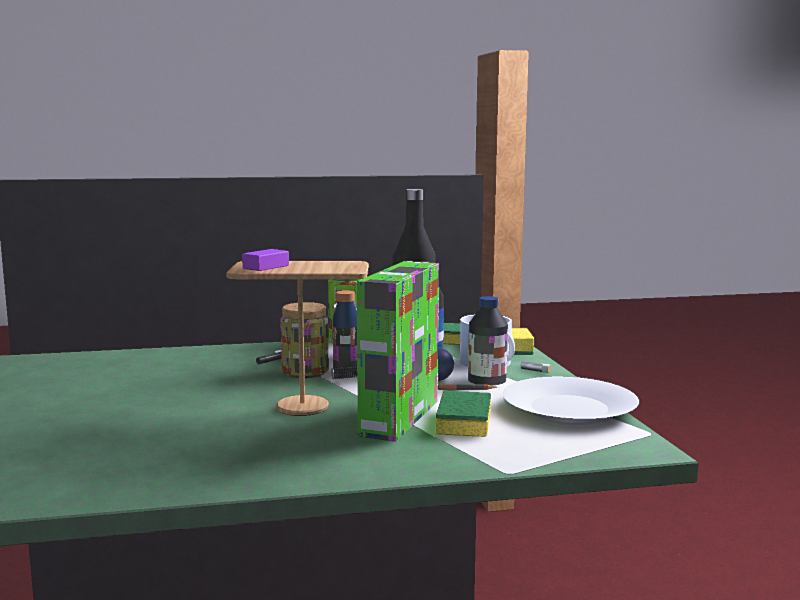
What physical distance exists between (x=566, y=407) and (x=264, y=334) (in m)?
0.84

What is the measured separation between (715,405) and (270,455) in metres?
3.40

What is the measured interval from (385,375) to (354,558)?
106.4 centimetres

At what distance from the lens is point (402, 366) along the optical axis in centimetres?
114.3

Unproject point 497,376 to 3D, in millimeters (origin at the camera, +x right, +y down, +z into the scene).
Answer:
(157, 123, 1386)

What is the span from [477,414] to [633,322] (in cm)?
478.5

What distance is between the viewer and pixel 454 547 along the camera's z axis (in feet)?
6.90

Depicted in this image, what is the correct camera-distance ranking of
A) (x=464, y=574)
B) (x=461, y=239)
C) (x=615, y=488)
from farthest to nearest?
1. (x=464, y=574)
2. (x=461, y=239)
3. (x=615, y=488)

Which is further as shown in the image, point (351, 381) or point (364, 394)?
point (351, 381)

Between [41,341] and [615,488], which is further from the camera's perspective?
[41,341]

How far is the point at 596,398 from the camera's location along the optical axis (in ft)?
4.29

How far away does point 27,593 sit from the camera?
2.42 metres

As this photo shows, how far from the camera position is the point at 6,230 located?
174.5 cm

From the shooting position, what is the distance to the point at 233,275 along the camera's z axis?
1.18 meters

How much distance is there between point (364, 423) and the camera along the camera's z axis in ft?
3.78

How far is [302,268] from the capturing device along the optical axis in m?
1.23

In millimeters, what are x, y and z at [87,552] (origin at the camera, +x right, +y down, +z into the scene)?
(-695, 562, 1914)
